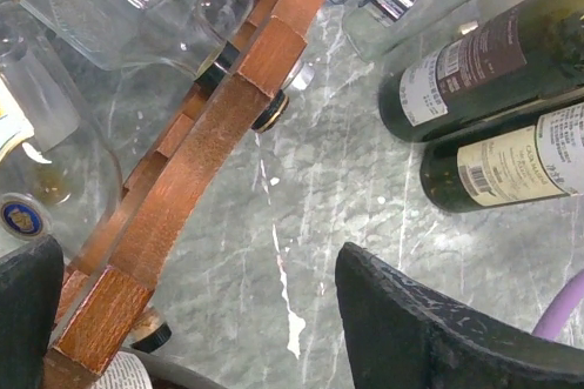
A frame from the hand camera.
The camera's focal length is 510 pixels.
The distance separating the wine rack @ (113, 273) from the fingertips is 2.6 cm.
The wine bottle @ (556, 44) is located 31.0 cm from the end effector's fingertips.
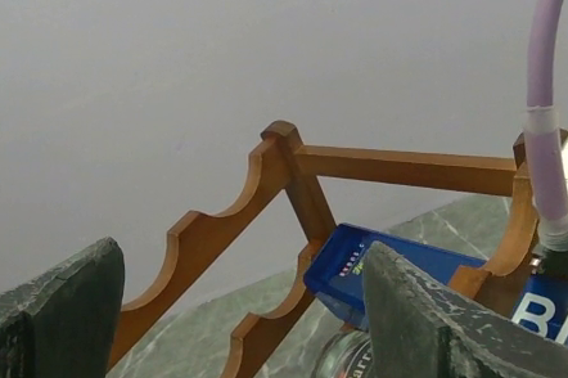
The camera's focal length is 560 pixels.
The distance separating the rack @ (287, 163) from the fingertips is 30.4 cm.
